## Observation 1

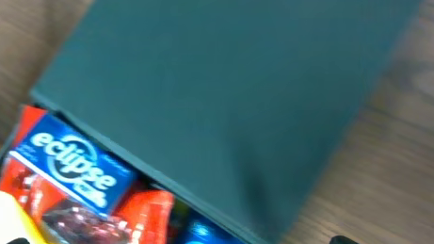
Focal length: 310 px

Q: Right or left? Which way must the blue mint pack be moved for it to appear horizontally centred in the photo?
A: Right
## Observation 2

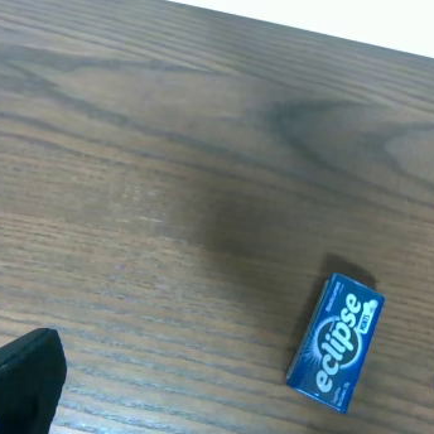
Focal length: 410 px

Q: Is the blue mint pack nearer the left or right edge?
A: Right
